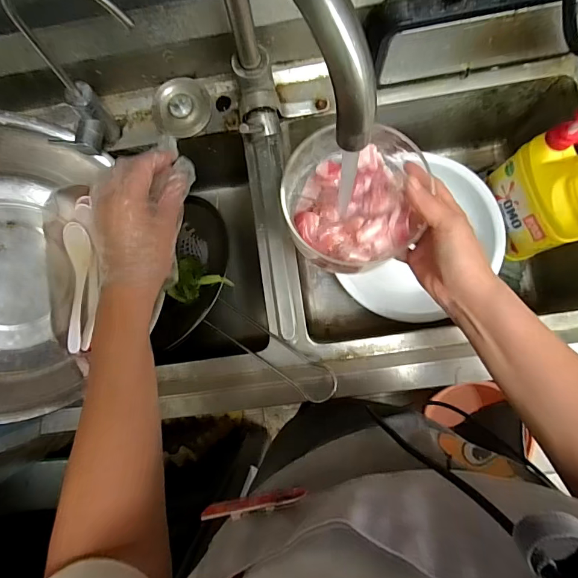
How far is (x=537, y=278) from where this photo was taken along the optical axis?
683 mm

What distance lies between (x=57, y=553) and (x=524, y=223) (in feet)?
2.148

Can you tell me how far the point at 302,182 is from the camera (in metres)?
0.425

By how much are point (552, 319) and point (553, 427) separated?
247 millimetres

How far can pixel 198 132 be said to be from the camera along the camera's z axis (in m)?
0.526

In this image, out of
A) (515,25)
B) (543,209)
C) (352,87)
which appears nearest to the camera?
(352,87)

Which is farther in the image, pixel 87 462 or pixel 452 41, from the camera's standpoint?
pixel 452 41

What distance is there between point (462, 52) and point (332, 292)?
0.409 meters

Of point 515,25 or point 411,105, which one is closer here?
point 515,25

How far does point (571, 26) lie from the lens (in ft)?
1.336

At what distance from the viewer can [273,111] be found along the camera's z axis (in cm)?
47.2

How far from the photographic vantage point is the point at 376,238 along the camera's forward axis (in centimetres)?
37.4

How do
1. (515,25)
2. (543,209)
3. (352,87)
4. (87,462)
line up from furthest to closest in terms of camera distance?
1. (543,209)
2. (515,25)
3. (87,462)
4. (352,87)

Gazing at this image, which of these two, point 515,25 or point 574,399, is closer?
point 574,399

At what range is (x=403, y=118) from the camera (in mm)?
604

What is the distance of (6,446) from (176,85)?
50.4 centimetres

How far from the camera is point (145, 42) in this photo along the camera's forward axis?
460 millimetres

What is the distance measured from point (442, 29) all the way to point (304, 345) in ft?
1.333

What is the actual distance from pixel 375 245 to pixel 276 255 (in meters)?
0.170

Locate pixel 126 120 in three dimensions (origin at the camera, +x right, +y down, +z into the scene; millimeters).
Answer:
(-238, -248, 539)

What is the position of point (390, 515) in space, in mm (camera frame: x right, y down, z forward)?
(58, 130, 236)

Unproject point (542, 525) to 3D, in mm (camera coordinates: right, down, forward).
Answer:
(105, 98, 172)

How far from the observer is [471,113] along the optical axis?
1.972 ft
